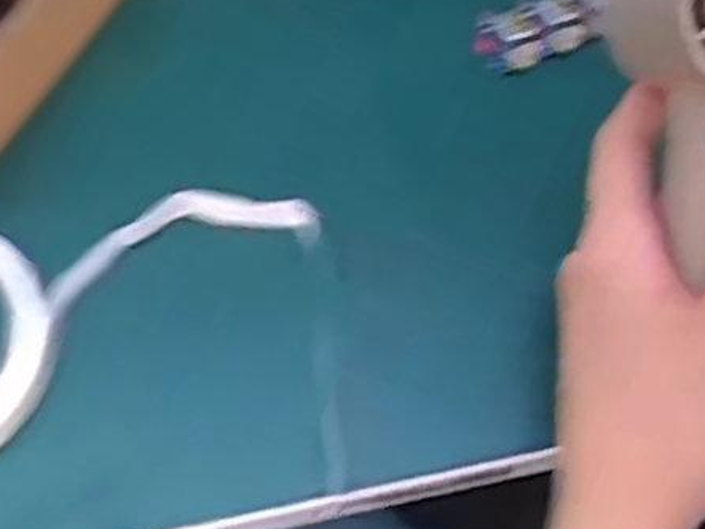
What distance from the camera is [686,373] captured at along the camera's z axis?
29.3 cm

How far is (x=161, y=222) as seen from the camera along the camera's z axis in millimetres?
373

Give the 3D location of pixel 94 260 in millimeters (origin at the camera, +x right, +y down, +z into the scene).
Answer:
(-94, -2, 364)

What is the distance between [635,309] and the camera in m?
0.297

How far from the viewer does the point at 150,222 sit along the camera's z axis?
0.372 meters

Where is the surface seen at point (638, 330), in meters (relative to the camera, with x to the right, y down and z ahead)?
(0.082, 0.019, 0.296)

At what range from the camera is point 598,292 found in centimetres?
30.7

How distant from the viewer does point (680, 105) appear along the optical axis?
30.9cm

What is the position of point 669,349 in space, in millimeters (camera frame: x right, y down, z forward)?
(90, 24, 294)

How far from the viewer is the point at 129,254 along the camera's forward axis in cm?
37.3

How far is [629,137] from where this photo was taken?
33.0cm

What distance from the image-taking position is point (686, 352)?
0.292 m

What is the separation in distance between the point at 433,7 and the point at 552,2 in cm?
5.6
